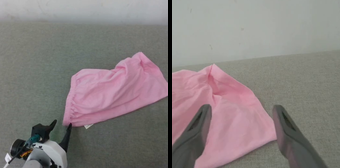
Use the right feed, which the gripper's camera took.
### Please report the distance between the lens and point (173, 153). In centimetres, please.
It's 7 centimetres away.

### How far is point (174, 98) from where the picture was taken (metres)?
It's about 0.19 metres away.

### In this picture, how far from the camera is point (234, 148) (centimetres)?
The camera is 19 centimetres from point (234, 148).

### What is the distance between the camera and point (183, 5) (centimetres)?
About 48 centimetres.

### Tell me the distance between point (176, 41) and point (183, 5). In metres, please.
Around 0.13 metres, point to point.

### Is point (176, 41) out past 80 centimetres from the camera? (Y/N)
N.

